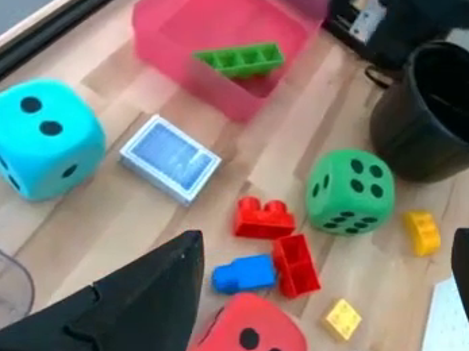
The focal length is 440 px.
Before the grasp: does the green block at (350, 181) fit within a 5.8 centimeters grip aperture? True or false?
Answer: False
